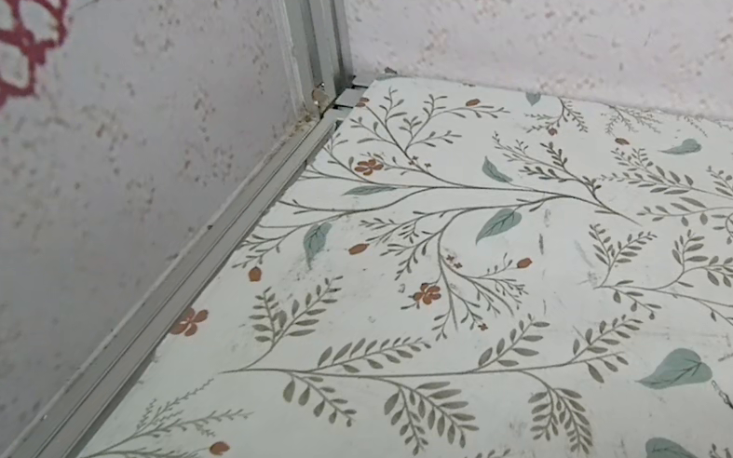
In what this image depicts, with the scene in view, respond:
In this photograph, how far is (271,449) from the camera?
0.249 metres

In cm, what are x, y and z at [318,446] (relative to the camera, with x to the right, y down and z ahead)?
(-1.6, 7.9, 24.6)

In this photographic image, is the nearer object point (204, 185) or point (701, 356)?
point (701, 356)

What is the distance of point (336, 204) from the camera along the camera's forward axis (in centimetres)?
35.9

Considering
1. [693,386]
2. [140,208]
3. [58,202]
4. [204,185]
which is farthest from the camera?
[204,185]

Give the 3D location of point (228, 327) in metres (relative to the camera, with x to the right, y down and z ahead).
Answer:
(-0.058, 0.042, 0.300)

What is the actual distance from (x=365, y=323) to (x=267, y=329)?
0.043m

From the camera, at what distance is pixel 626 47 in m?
0.414

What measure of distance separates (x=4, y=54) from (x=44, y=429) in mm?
157

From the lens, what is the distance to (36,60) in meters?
0.316

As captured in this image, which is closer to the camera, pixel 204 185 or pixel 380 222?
pixel 380 222

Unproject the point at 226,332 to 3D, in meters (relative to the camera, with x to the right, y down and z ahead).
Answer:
(-0.059, 0.044, 0.297)

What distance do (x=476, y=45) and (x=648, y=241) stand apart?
21.8cm

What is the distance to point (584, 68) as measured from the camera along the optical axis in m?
0.436

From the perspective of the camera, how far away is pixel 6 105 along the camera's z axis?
1.008 ft

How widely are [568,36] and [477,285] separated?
0.220 meters

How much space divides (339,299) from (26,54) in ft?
0.541

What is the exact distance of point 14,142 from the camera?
0.313 metres

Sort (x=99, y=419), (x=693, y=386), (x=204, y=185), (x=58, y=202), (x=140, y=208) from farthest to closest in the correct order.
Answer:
(x=204, y=185) → (x=140, y=208) → (x=58, y=202) → (x=99, y=419) → (x=693, y=386)

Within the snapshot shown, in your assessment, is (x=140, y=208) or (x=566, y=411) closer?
(x=566, y=411)

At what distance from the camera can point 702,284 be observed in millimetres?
274

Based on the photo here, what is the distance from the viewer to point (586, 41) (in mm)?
424

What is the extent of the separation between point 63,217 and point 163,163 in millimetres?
69
